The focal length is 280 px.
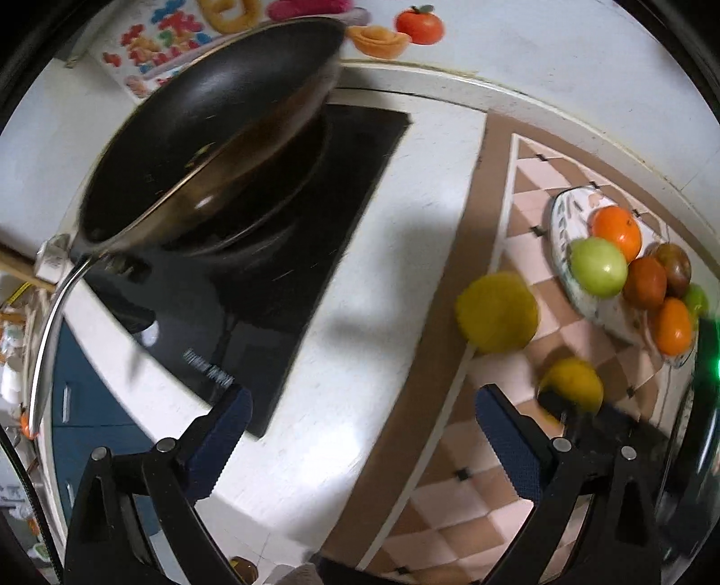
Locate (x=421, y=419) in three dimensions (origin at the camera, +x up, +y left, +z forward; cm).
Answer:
(-9.3, -4.9, 20.9)

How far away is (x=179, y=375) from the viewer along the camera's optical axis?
0.808ft

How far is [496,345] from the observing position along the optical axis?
0.569 ft

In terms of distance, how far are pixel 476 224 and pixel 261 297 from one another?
0.717 ft

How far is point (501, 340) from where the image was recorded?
0.170m

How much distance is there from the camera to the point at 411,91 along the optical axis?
0.301m

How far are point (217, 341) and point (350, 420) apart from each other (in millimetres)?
151

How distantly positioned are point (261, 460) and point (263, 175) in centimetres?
24.3

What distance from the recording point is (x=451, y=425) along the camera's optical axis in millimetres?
204

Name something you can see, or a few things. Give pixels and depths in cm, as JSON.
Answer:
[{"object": "black induction hob", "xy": [279, 270], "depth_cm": 25.5}, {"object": "white counter", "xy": [342, 360], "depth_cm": 23.1}, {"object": "held fruit", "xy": [574, 383], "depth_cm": 15.3}, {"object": "plate", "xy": [560, 239], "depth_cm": 21.1}, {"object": "black frying pan", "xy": [203, 135], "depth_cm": 25.2}]

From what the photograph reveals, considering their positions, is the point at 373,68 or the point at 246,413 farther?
the point at 373,68

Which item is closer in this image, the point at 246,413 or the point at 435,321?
the point at 246,413

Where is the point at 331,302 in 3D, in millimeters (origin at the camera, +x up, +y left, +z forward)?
(2, 27, 246)

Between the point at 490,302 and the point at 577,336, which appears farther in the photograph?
the point at 577,336

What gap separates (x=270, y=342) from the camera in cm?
23.9

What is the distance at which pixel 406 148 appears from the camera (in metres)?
0.279

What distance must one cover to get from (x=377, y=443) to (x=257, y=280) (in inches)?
7.36

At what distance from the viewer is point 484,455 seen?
0.192 m
